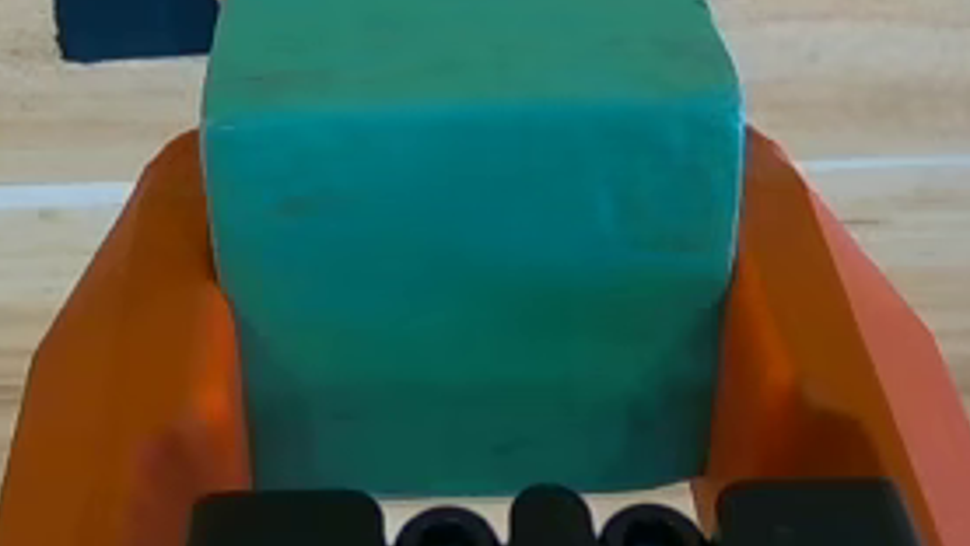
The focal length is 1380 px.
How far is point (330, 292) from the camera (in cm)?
10.9
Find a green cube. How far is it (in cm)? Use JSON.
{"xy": [470, 99], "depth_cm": 10.1}
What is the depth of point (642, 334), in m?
0.111
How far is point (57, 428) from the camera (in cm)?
9.9
